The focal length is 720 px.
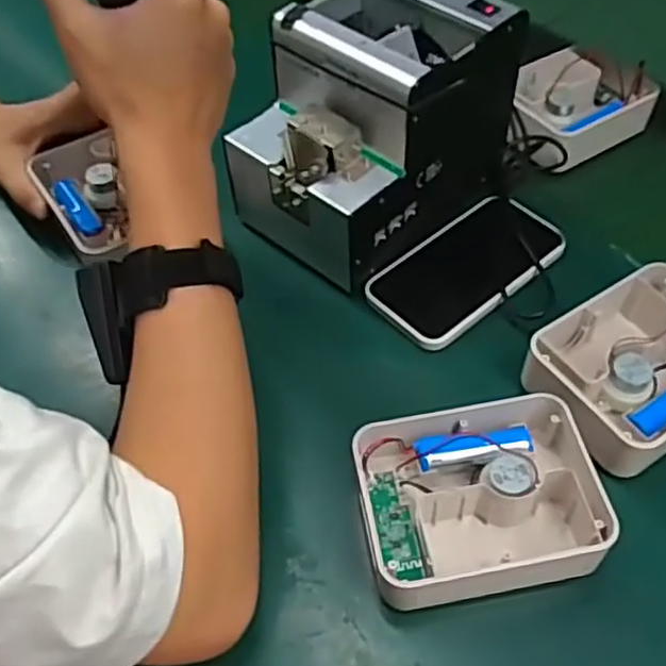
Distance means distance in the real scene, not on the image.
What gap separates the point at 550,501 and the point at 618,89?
1.366 feet

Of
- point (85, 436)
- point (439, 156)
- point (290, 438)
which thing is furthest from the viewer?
point (439, 156)

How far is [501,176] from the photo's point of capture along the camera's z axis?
0.59m

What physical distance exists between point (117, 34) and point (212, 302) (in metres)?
0.15

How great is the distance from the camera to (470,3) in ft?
1.62

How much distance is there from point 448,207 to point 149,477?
33.0 centimetres

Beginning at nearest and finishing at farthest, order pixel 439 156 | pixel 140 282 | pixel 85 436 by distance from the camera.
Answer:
1. pixel 85 436
2. pixel 140 282
3. pixel 439 156

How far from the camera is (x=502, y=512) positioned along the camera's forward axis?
0.41 m

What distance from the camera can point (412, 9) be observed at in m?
0.51

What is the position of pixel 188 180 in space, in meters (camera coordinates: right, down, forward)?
(-0.079, -0.084, 0.404)

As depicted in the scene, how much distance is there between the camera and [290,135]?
19.46 inches

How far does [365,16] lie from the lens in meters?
0.54

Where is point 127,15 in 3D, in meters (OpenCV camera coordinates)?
(-0.106, -0.164, 0.385)

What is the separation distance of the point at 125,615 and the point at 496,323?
12.26 inches

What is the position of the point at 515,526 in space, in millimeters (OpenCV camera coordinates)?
(105, 112, 410)

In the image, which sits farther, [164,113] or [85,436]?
[164,113]

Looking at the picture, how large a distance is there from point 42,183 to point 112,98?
0.20 m

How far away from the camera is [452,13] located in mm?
489

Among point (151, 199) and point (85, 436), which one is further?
point (151, 199)

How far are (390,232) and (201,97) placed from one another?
166 mm

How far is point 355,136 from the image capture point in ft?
1.61

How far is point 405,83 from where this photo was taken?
44.4 cm

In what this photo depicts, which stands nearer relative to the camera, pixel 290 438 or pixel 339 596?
pixel 339 596
